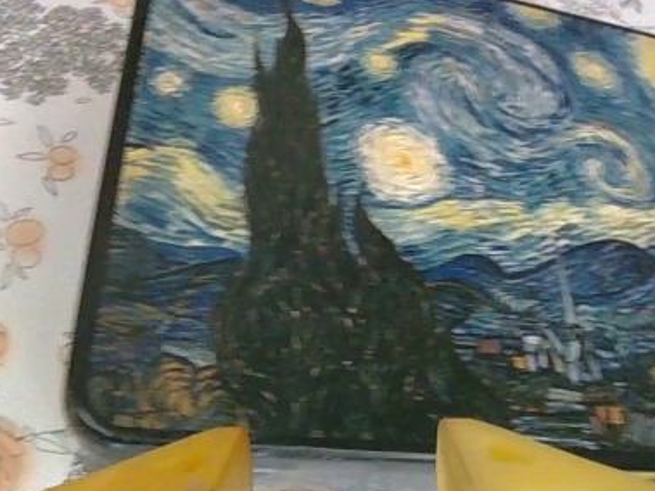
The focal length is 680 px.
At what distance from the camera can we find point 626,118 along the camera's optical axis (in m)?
0.250

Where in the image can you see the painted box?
(432,191)

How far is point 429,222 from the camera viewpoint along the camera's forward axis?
20.3 cm

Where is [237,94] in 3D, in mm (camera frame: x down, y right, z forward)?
(-46, -27, 203)

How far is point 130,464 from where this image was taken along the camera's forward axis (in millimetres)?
81

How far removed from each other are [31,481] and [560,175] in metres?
0.201

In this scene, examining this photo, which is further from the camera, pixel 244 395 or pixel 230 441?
pixel 244 395

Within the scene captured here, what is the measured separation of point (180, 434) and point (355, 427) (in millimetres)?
43

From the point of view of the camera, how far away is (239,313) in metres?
0.173

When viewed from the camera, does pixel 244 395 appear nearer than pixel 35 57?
Yes

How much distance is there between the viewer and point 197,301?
0.564 ft

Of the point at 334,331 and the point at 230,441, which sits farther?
the point at 334,331

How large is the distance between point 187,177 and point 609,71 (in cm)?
17.3

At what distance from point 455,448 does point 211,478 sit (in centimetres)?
2.9

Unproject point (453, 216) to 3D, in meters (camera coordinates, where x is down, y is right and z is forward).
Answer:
(-0.009, 0.039, 0.206)

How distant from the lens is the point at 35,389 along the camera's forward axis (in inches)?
9.11

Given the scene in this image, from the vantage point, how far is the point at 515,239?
8.26 inches

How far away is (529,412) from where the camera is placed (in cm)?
18.5
